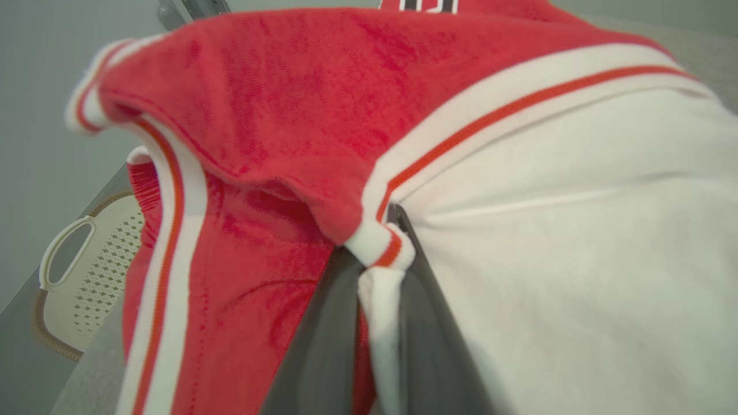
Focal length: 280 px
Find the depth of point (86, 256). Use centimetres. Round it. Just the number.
46
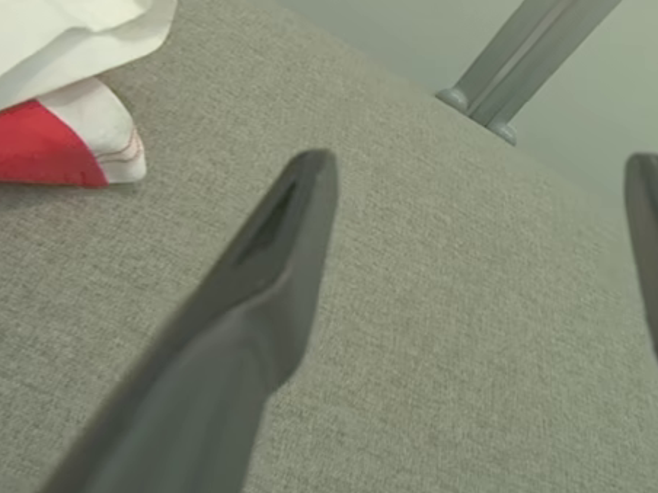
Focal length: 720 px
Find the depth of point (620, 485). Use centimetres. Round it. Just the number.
31
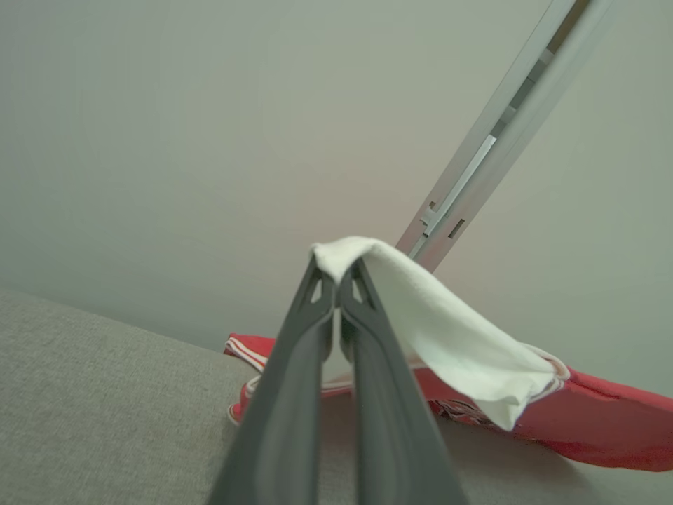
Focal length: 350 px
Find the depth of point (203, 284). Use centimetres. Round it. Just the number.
54
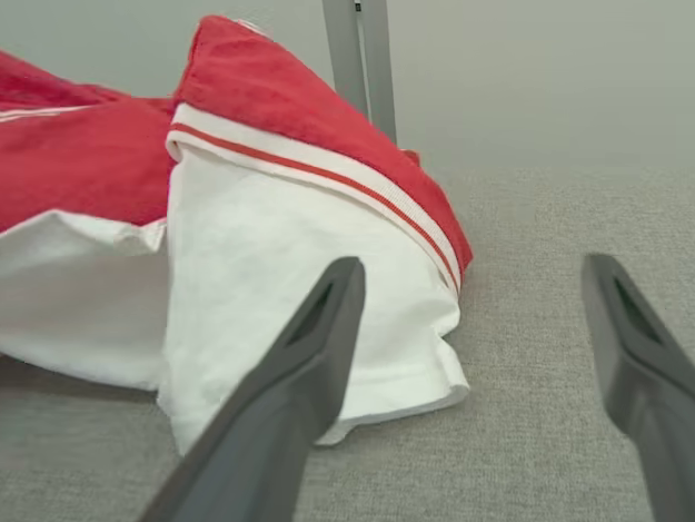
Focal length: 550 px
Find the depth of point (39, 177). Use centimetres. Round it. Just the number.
24
